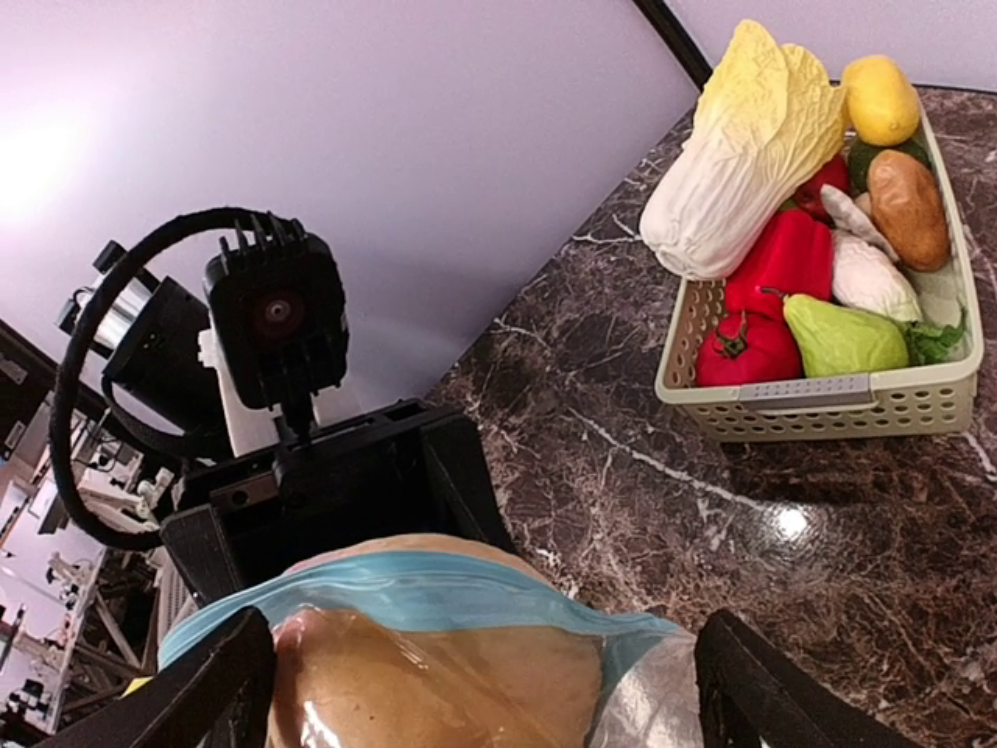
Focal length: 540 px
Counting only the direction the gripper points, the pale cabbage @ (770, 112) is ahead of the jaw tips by 286 mm.
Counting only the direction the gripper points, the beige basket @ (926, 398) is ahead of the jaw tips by 134 mm.
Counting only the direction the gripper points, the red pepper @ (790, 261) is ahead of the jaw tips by 253 mm.
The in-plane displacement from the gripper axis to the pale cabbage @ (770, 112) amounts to 194 mm to the right and 120 mm up.
